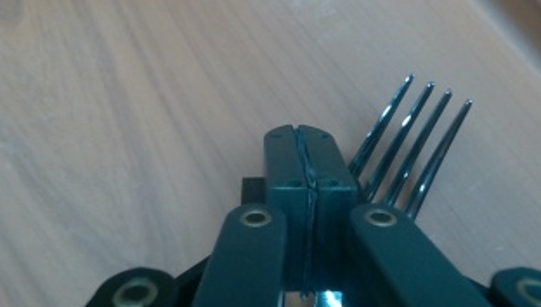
The estimated depth of point (68, 248) from the camera is 11.1 cm.
Measured point to point, point (68, 248) and point (368, 169) are 9.3 cm apart.
distance from point (231, 84) to point (35, 47) is roughly 6.9 cm
From where the picture was taken, point (78, 58) is about 12.4 cm away.
The camera is separated from point (231, 84) by 12.3 cm.
